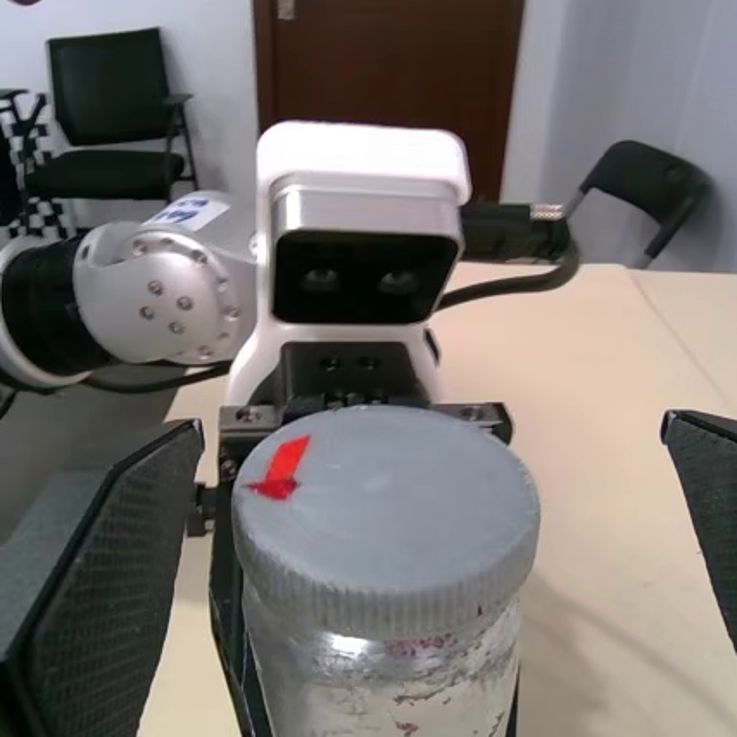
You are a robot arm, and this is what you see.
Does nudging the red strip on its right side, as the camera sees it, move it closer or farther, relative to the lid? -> farther
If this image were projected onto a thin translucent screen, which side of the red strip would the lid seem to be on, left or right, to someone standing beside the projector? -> right
